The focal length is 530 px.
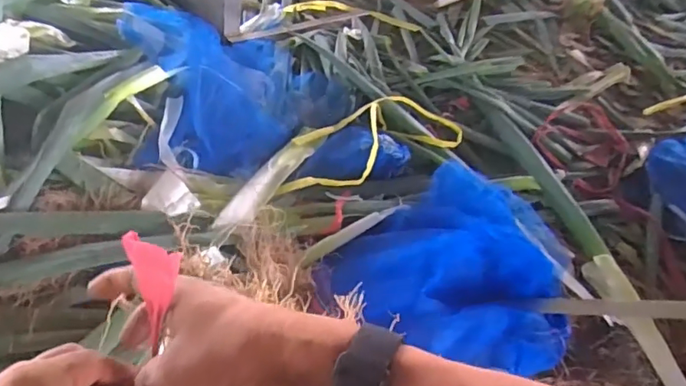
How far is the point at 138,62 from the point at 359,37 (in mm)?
440

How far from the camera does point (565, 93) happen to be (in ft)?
3.461

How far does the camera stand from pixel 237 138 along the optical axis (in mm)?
825

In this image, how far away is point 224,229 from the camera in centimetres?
73.3

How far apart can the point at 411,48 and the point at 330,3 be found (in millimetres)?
208

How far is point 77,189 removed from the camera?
0.725 m

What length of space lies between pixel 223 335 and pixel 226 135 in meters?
0.574

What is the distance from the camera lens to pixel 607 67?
1076 mm

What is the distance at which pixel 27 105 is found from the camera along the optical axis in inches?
28.91

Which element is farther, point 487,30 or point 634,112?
point 487,30

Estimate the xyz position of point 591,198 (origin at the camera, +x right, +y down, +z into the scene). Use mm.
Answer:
(427, 10, 917)

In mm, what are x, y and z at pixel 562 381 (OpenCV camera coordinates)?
(296, 254, 717)

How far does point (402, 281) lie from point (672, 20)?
39.42 inches

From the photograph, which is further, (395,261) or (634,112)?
(634,112)

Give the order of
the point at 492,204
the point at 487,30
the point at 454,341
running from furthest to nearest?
the point at 487,30 → the point at 492,204 → the point at 454,341

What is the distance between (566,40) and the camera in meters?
1.159

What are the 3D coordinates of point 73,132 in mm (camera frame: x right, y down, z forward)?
(-369, -83, 725)

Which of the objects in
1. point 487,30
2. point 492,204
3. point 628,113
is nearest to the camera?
point 492,204

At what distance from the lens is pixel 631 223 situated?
2.929ft

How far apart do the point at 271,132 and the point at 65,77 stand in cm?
31.3

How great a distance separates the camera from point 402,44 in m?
1.145

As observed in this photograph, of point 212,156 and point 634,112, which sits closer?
point 212,156

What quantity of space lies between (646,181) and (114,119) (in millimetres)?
878
